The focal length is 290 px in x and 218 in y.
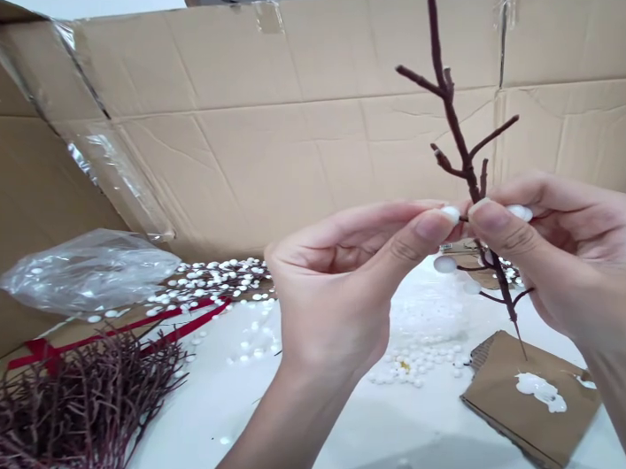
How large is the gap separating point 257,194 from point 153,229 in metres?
0.26

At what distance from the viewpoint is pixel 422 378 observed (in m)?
0.32

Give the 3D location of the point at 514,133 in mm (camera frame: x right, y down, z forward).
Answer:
(375, -264, 471)

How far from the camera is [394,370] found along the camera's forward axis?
33.9 cm

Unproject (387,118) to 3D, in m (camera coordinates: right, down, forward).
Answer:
(0.138, -0.289, 0.532)

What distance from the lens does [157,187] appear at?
0.74 metres

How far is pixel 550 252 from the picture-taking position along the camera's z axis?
3.19 inches

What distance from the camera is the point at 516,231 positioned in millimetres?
90

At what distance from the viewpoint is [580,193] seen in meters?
0.08

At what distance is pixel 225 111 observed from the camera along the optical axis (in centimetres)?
61.6

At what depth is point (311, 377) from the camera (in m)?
0.12

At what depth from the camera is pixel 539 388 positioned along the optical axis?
240 mm

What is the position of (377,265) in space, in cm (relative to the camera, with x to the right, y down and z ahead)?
(2.4, 1.6, 10.7)

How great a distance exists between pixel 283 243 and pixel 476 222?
0.271ft
